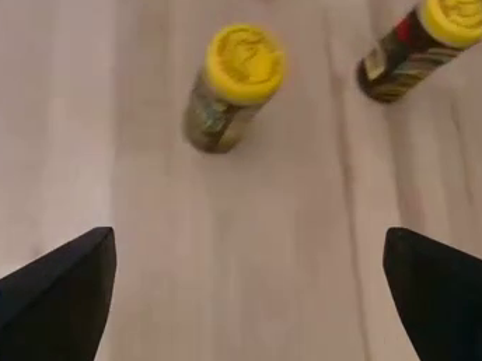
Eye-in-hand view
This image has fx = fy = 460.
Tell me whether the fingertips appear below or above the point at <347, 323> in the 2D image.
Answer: Above.
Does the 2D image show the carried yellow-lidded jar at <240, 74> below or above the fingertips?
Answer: Above.
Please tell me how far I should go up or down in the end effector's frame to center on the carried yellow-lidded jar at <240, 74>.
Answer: Up: 2.0 centimetres.
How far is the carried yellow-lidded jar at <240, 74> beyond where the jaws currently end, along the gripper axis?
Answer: 17.1 centimetres.
